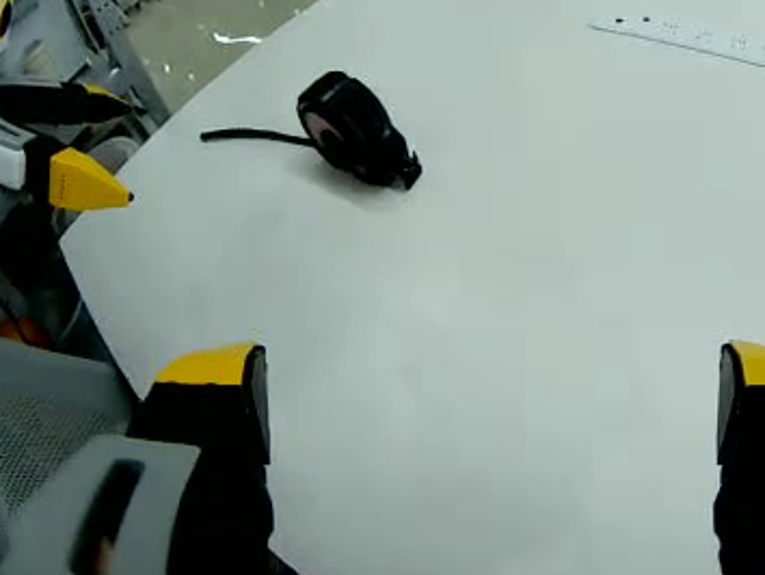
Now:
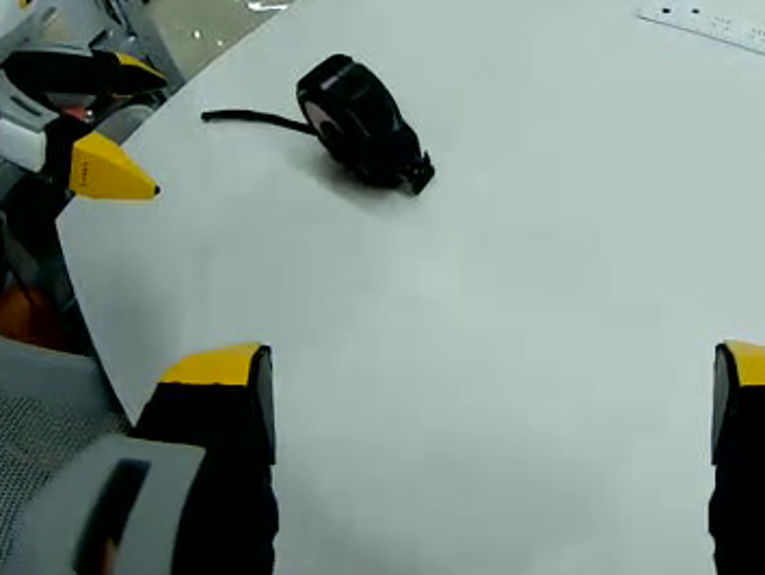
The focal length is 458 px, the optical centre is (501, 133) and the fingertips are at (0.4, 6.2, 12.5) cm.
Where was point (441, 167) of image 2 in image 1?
[428, 170]
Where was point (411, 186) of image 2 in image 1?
[403, 183]
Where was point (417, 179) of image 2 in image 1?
[407, 176]
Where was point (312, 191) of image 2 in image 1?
[312, 201]
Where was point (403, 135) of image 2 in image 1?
[393, 138]
